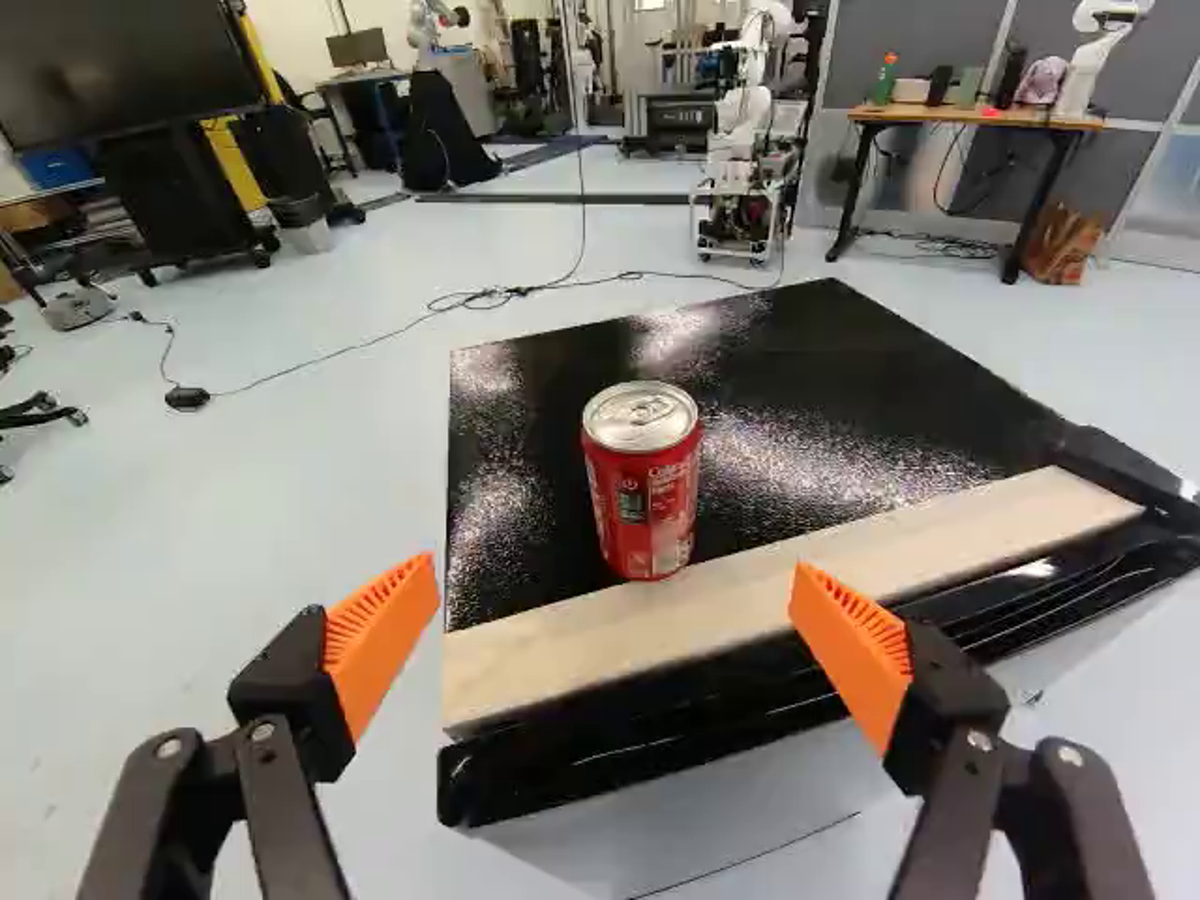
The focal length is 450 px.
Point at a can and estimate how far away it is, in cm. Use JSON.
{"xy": [640, 422], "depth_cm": 21.2}
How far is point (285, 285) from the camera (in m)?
2.973
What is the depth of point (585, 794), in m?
0.223
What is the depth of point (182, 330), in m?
2.565
